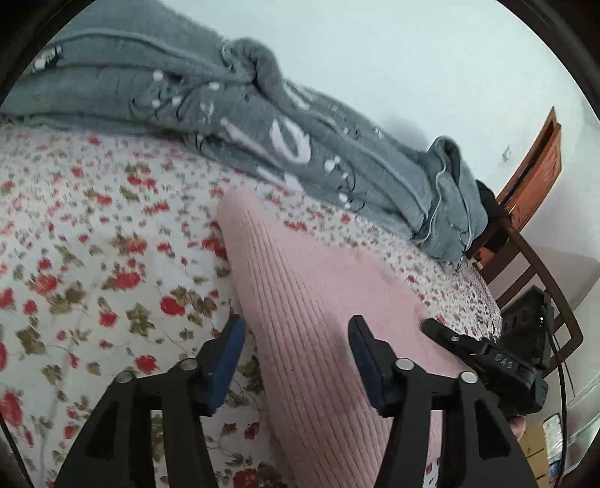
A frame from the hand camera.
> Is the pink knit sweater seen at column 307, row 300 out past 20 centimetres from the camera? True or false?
false
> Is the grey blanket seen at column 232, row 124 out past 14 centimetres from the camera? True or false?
true
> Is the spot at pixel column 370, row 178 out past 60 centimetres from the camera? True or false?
false
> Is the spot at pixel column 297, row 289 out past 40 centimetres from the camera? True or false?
false
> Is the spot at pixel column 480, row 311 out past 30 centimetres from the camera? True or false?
true
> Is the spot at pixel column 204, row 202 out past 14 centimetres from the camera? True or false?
true
